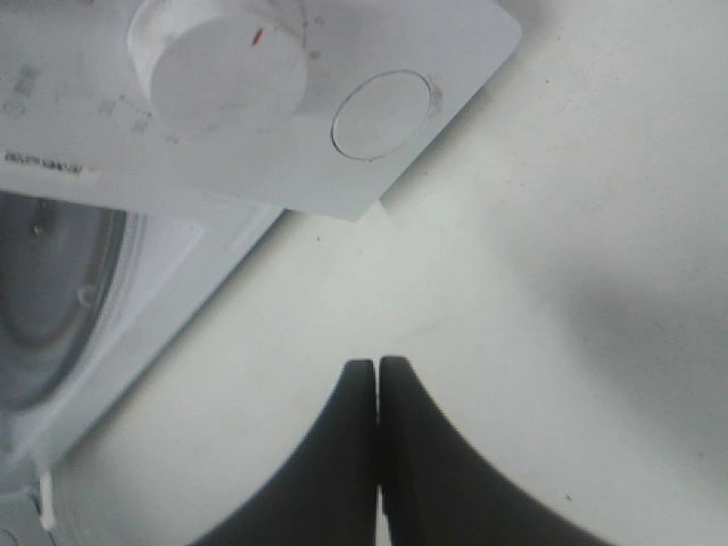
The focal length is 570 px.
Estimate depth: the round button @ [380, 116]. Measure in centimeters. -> Looks like 17.6 centimeters.
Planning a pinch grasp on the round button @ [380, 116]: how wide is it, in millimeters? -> The round button @ [380, 116]: about 34 millimeters.
